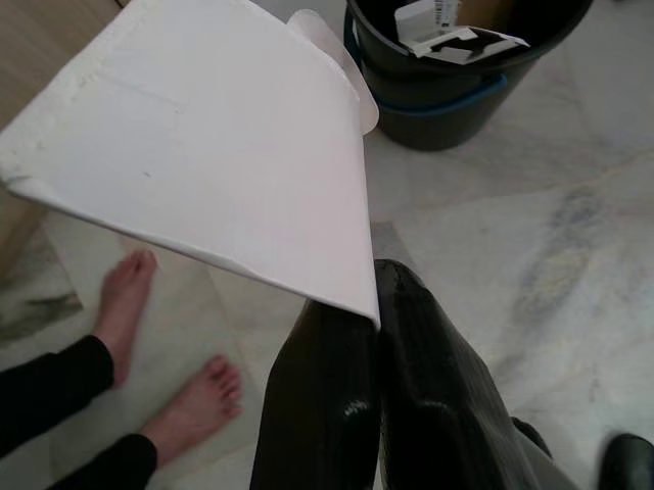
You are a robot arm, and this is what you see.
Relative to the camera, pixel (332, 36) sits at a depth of 0.126 metres.
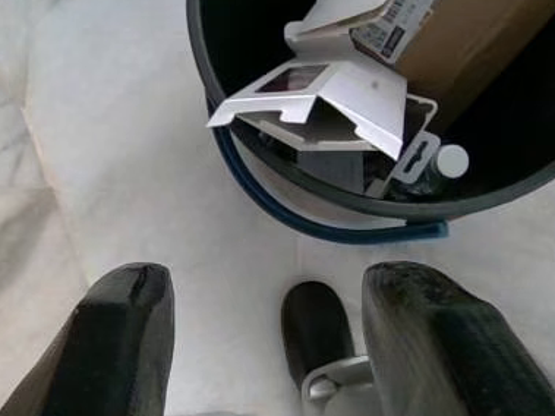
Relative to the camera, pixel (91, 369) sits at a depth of 0.061 metres.
